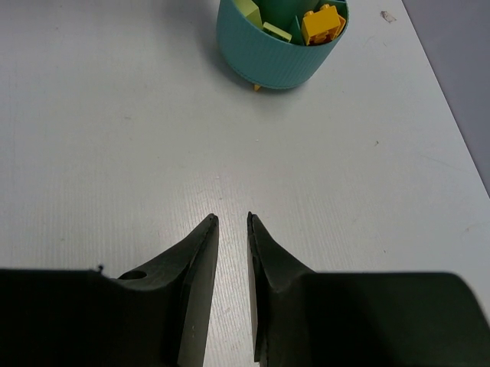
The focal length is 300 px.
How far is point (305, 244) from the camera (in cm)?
34.3
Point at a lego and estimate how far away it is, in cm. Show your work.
Pixel: (320, 24)
Edge pixels: (302, 31), (339, 18)
Size in pixels = √((339 - 302)² + (31 - 18)²) = 39 px
True size ≈ 3.6 cm
Distance = focal length · true size / size in pixels = 300 · 3.6 / 39 = 27.7 cm
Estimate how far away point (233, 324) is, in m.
0.295
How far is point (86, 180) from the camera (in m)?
0.303
